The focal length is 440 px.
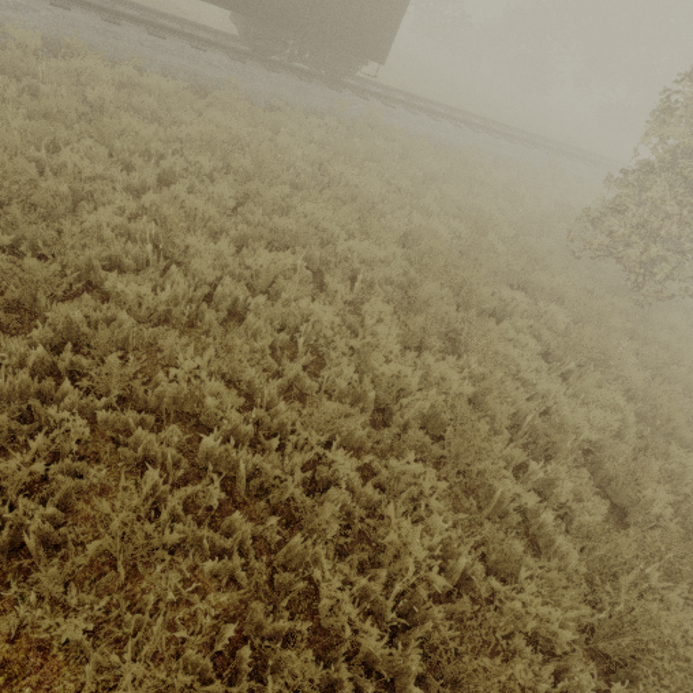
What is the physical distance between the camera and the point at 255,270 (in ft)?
19.1

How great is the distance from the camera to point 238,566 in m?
3.21

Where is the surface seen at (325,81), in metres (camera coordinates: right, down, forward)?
(-0.68, -8.19, 12.97)

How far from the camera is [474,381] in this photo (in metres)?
5.94

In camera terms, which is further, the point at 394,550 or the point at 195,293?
the point at 195,293

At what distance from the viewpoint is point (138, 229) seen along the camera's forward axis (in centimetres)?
528

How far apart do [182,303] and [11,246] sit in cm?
208

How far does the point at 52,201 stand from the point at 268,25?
9.23 m

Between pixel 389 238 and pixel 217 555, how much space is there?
5.82 metres

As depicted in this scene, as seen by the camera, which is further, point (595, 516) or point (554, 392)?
point (554, 392)

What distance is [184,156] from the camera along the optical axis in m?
7.37

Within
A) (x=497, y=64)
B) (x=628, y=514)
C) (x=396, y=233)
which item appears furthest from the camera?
(x=497, y=64)

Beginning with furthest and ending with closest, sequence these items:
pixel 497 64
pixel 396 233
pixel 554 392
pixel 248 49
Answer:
pixel 497 64
pixel 248 49
pixel 396 233
pixel 554 392

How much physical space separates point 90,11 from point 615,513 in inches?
560

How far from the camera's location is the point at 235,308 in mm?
5352

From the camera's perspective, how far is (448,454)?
4832 millimetres

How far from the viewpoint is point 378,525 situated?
157 inches

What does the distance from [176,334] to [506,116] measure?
83.8 ft

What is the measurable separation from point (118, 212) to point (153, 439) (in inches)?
136

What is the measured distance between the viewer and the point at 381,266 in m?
6.75

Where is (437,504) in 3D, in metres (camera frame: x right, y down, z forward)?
(0.78, 1.36, 3.97)

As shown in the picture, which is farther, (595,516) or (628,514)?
(628,514)

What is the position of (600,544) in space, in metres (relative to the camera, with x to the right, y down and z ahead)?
(2.32, 1.81, 4.32)
